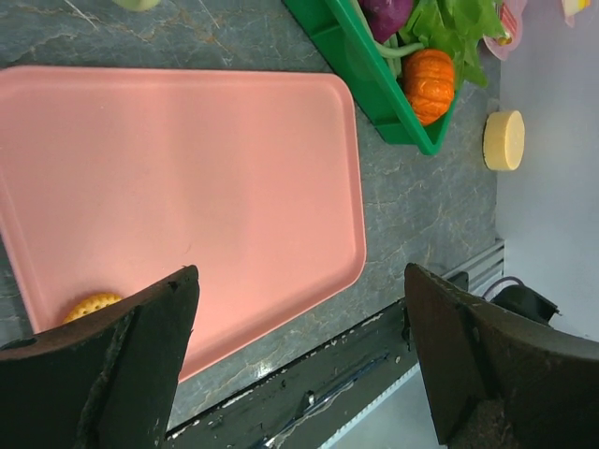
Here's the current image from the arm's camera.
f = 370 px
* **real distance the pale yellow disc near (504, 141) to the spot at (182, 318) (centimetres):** 66.5
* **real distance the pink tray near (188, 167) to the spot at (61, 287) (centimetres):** 11.4
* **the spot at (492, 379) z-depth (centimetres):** 7.8
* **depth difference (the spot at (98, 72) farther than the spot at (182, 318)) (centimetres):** 8.8
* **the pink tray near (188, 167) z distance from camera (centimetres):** 27.2
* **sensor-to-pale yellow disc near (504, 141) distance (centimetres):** 63.5
